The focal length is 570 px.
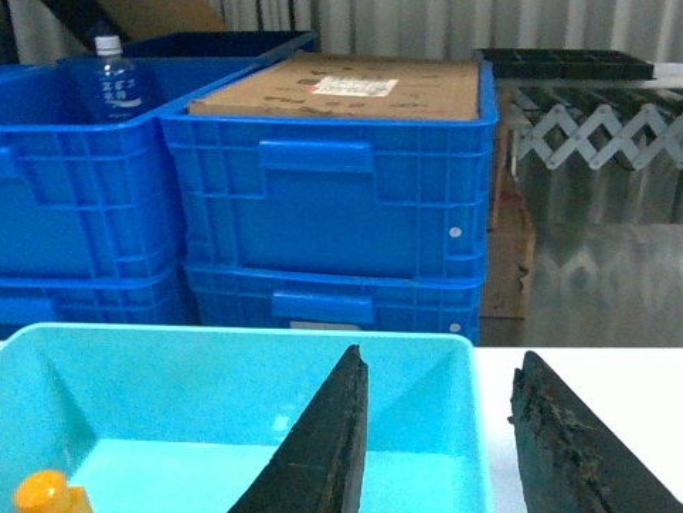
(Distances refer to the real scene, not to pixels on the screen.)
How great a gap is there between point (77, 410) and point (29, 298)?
8.45 inches

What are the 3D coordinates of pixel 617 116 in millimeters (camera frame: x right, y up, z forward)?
(623, 315, 1223)

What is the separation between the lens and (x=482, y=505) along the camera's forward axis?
10.32 inches

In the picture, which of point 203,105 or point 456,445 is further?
point 203,105

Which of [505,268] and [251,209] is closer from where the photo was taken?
[251,209]

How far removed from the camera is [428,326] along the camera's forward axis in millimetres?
573

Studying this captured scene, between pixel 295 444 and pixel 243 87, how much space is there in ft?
2.063

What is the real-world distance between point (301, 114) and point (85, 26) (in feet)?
3.555

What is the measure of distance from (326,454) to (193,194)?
52.9 cm

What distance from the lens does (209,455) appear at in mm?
432

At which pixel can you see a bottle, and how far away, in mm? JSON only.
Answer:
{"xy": [109, 77], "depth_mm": 816}

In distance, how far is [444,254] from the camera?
21.45 inches

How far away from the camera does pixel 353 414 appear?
8.4 centimetres

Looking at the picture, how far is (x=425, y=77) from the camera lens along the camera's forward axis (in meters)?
0.730

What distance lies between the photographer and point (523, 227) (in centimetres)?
93.4

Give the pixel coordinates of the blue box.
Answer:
(207, 356)

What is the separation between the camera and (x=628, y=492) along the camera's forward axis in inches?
2.60

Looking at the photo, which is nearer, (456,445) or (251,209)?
(456,445)

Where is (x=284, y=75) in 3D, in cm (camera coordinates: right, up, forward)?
(-7.4, 23.6, 74.3)
